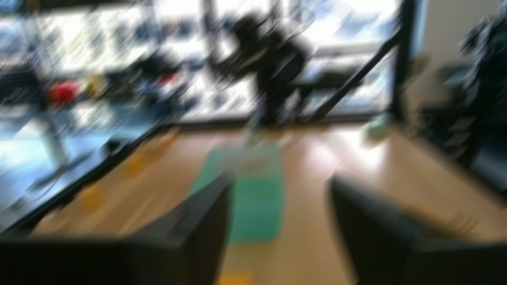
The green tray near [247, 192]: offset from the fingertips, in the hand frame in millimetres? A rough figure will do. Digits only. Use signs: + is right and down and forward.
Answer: (-26, 180, 305)
